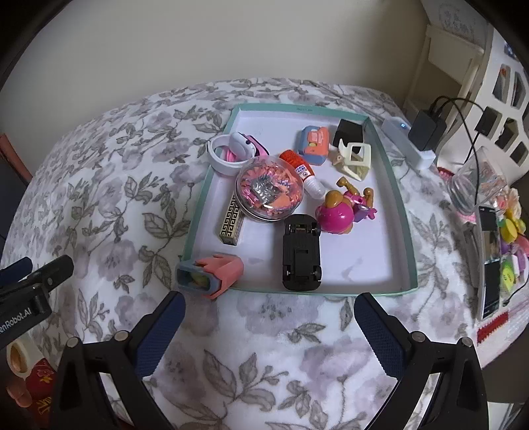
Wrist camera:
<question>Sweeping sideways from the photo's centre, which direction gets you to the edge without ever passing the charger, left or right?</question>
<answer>Left.</answer>
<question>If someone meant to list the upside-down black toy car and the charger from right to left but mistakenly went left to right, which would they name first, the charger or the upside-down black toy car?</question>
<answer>The upside-down black toy car.</answer>
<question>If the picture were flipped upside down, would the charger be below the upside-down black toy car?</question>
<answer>Yes.</answer>
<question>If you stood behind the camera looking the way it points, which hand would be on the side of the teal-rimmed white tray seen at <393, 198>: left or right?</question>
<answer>Right.</answer>
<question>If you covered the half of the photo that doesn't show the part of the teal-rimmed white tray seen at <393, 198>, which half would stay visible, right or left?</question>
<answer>Right.</answer>
